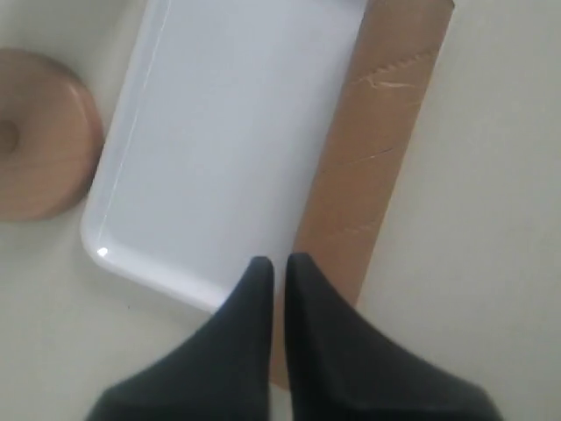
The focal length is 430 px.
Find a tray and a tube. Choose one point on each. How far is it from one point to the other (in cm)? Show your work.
Tray: pixel (219, 132), depth: about 30.5 cm
Tube: pixel (376, 158), depth: about 23.6 cm
Difference across the image: about 9.8 cm
Depth difference = 30.5 - 23.6 = 6.9 cm
Total distance = sqrt(difference across the image^2 + depth difference^2) = sqrt(9.8^2 + 6.9^2) = 12.0 cm
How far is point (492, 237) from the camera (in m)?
0.285
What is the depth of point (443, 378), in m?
0.062
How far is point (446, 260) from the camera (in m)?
0.291
